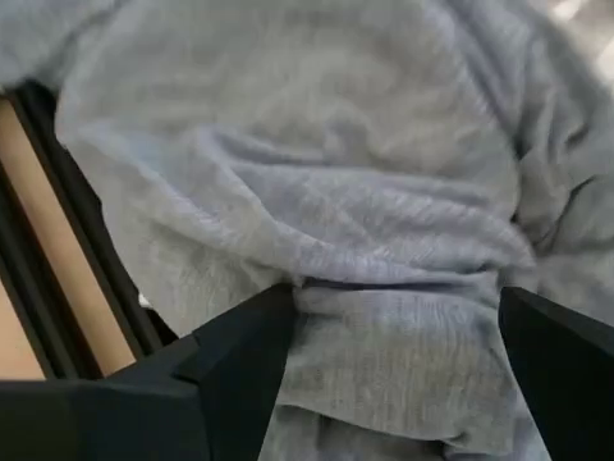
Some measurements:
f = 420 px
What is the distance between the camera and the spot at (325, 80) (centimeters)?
It's about 14.6 cm away.
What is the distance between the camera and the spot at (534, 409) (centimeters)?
It's about 8.3 cm away.
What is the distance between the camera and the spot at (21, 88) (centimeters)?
It's about 23.2 cm away.
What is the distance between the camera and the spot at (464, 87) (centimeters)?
It's about 13.5 cm away.
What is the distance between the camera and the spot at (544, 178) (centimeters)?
It's about 13.7 cm away.
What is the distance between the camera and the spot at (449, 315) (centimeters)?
It's about 11.0 cm away.
